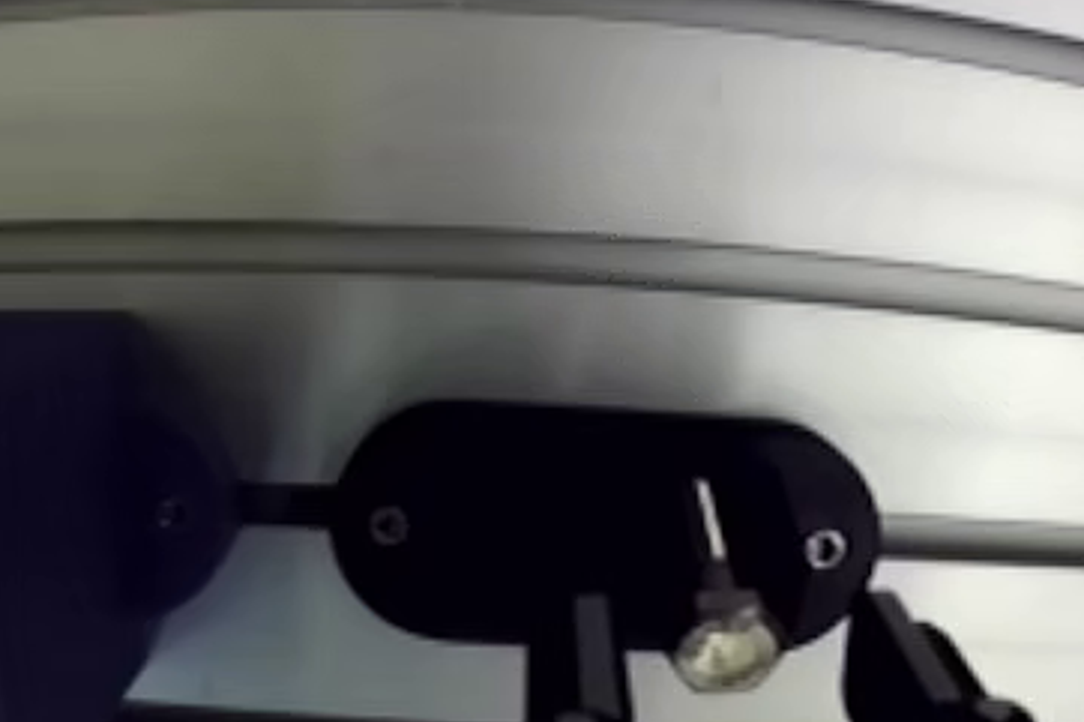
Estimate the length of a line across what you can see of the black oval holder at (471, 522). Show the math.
Real size ≈ 10.5 cm
Edge pixels: (326, 512), (879, 545)
Size in the image = sqrt((879 - 326)^2 + (545 - 512)^2) = 554 px
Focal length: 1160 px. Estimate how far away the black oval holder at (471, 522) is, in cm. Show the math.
Distance = focal length * real size / size in the image = 1160 * 10.5 / 554 = 22.0 cm
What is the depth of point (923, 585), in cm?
22.7
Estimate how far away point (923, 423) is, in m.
0.22
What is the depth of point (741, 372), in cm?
21.5
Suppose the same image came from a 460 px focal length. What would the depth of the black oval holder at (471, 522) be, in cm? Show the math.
Distance = focal length * real size / size in the image = 460 * 10.5 / 554 = 8.7 cm
